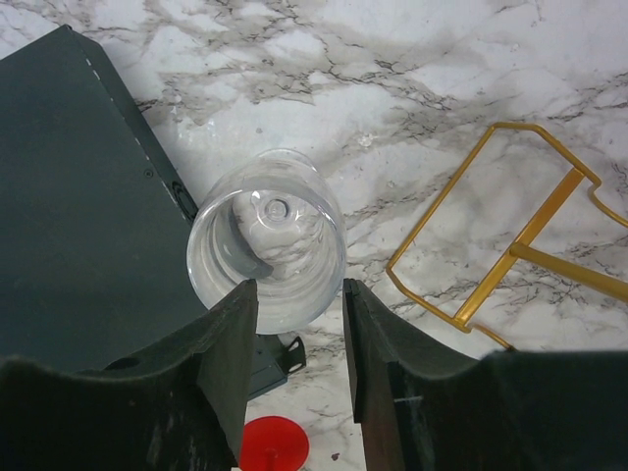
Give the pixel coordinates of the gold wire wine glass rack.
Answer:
(518, 253)

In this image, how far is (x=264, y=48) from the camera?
28.6cm

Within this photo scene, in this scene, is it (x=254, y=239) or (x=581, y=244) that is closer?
(x=254, y=239)

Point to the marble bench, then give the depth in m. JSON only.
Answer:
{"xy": [442, 59], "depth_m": 0.297}

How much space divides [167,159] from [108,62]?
7.6 cm

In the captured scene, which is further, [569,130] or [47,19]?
[569,130]

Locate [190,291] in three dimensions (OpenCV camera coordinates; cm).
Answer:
(-9.3, 3.9, 28.2)

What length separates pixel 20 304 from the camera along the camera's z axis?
0.904 feet

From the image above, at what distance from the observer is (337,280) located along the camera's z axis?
0.14m

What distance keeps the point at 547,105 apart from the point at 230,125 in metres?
0.26

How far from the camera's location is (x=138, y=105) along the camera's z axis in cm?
28.9

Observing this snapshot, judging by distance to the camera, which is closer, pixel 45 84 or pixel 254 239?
pixel 45 84

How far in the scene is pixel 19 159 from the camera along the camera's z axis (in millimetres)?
251

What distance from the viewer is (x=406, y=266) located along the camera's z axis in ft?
1.11

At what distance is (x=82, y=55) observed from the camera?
0.24m

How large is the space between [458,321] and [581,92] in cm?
21.3

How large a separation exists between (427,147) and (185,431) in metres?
0.29

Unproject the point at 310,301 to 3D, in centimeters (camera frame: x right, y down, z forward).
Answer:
(-0.2, 2.4, 14.8)

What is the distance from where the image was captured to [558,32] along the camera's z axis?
0.30 m
